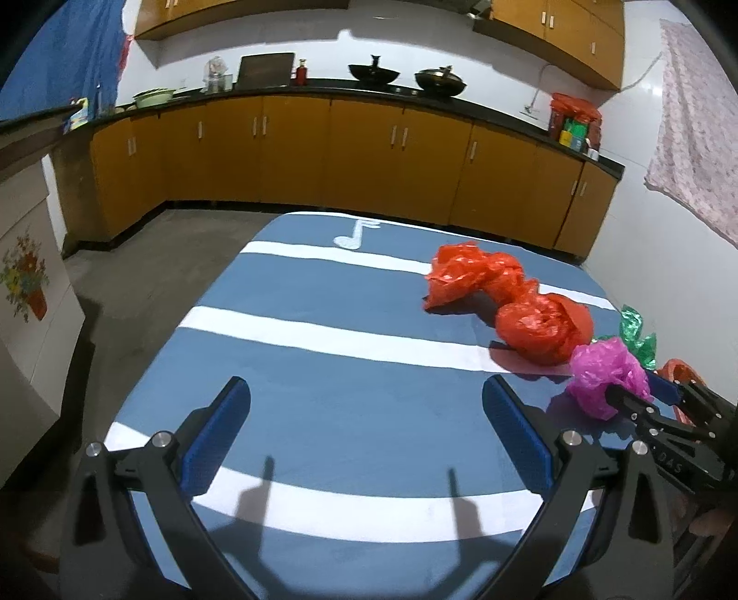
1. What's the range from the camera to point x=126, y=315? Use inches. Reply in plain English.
The distance from the camera to point x=126, y=315 is 32.6in.
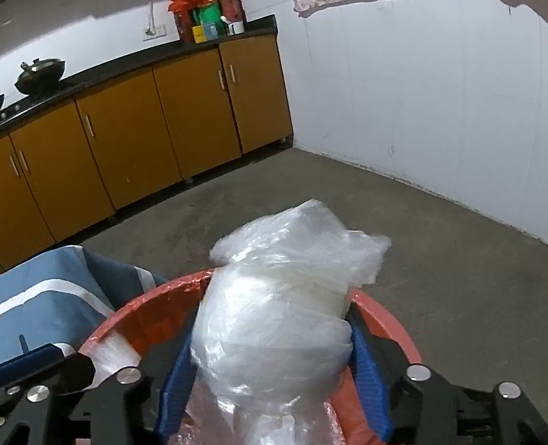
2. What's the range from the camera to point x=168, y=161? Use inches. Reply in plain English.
The distance from the camera to point x=168, y=161 is 63.8in.
